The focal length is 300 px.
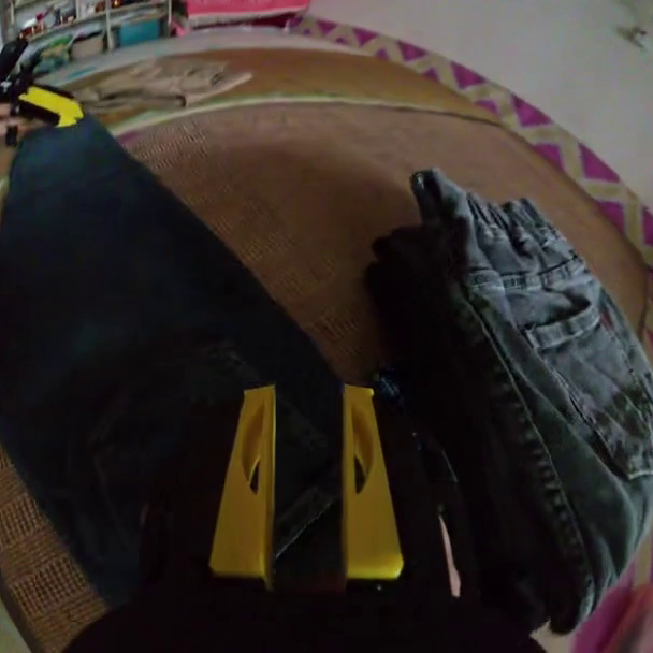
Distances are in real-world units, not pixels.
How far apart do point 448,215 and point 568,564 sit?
323mm

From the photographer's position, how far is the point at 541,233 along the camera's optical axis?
0.363 meters

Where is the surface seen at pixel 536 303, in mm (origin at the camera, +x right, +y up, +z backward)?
(223, 34, -288)

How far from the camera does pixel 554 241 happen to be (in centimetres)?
36.4

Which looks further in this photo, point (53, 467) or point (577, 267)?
point (577, 267)

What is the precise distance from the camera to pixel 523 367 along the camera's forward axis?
225mm

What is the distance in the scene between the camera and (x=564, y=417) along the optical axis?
0.209m

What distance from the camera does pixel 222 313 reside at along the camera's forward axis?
279mm

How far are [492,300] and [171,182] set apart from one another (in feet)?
1.491

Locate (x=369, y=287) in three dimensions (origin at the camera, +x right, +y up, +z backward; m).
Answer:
(0.051, 0.047, -0.363)

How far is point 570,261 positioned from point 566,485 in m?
0.314

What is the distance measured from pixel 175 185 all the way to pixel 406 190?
14.85 inches

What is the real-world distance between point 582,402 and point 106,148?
74.7 cm

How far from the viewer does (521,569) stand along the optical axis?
0.550 feet

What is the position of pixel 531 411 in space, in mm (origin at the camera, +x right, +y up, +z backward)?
(166, -61, -209)

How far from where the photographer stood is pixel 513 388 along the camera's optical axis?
0.711ft

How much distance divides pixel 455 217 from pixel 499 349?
0.434 ft

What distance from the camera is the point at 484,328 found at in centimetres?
23.6

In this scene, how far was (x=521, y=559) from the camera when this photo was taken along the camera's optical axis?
172mm
